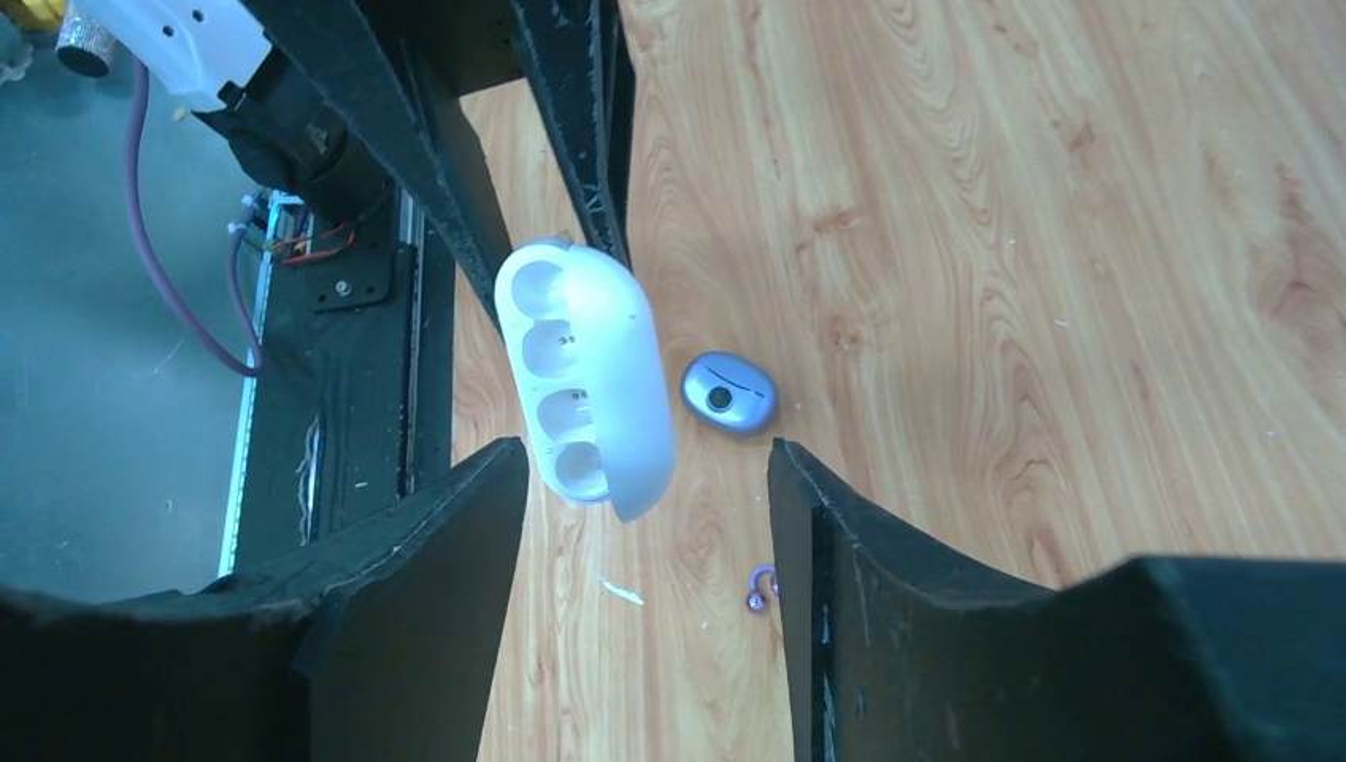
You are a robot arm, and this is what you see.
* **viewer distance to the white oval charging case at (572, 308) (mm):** 143
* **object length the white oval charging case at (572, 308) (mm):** 65
